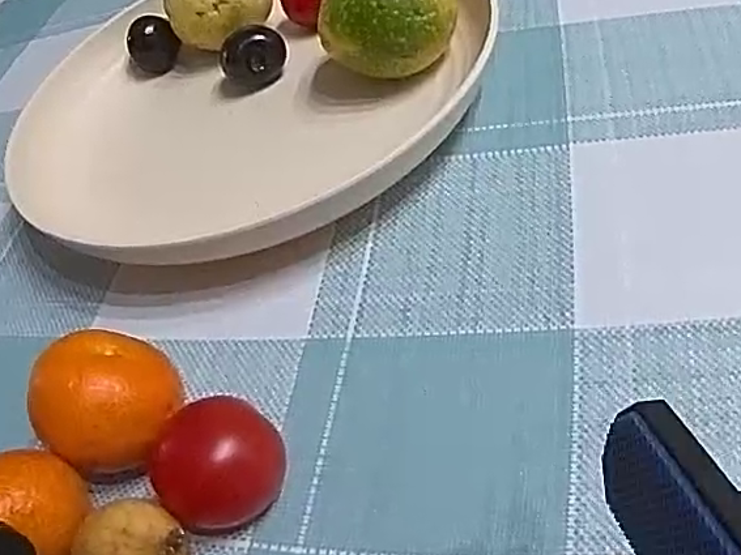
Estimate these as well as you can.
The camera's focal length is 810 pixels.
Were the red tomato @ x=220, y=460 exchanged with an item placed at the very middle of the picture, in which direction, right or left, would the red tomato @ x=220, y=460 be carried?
right
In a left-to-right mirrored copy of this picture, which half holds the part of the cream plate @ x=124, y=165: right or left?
right
